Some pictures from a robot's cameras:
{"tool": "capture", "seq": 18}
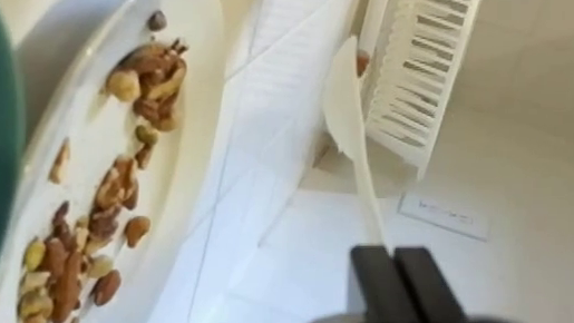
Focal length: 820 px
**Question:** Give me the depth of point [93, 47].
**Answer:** 10.3 inches.

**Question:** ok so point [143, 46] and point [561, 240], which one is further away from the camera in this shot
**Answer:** Point [561, 240].

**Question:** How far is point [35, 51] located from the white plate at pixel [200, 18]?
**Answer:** 3.9 inches.

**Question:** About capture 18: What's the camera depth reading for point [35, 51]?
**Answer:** 10.8 inches.

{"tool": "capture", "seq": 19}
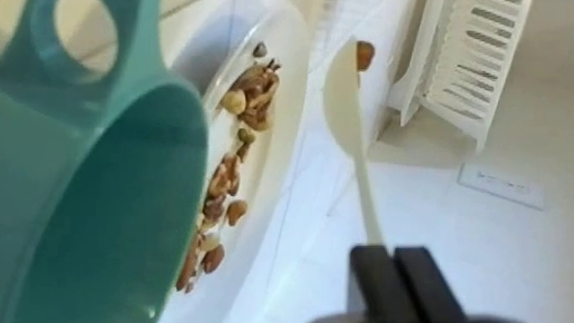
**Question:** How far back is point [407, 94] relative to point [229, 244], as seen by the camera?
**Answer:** 25.7 inches.

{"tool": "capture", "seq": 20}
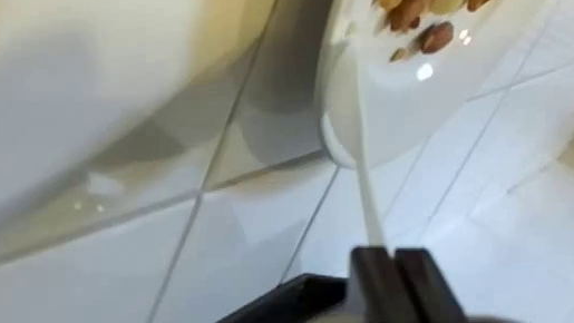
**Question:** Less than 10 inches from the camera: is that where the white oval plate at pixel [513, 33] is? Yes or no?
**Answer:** No.

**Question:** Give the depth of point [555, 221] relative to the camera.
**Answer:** 32.2 inches.

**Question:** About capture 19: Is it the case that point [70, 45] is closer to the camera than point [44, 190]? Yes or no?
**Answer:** No.

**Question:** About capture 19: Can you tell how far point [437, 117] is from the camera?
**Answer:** 51.4 inches.

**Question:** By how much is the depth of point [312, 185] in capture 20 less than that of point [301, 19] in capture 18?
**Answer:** 12.9 inches.

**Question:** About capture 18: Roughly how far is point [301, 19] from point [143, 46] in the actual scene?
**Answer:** 15.9 inches.

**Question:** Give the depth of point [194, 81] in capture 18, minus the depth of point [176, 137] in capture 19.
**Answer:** 6.8 inches.

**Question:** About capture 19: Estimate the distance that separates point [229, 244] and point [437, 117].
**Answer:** 34.0 inches.

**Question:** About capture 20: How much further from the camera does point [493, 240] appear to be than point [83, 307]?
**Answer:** 17.9 inches.

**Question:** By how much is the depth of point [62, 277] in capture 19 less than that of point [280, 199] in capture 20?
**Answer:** 4.9 inches.

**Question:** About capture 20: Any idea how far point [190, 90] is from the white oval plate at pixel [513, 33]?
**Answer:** 8.6 inches.

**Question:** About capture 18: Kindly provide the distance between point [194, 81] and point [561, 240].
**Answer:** 32.3 inches.

